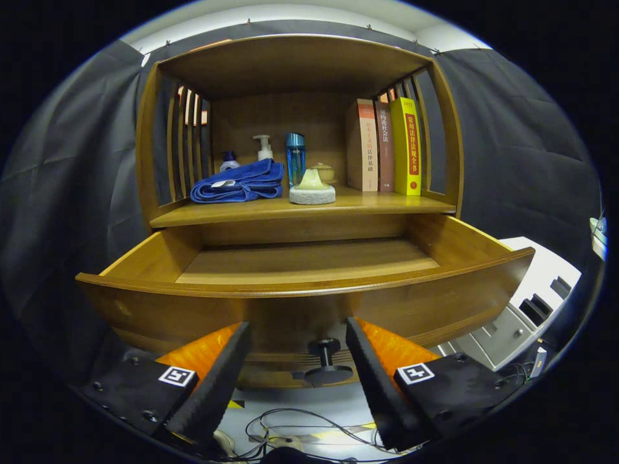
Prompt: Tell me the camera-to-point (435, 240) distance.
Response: 36.4 cm.

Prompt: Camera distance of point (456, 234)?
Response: 29.8 cm.

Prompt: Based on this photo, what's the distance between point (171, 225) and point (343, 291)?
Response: 29.4 cm.

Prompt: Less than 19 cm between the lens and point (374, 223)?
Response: No.

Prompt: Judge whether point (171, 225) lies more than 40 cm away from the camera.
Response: No.

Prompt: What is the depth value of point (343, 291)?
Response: 12.9 cm.

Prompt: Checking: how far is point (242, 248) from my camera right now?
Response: 44.7 cm.

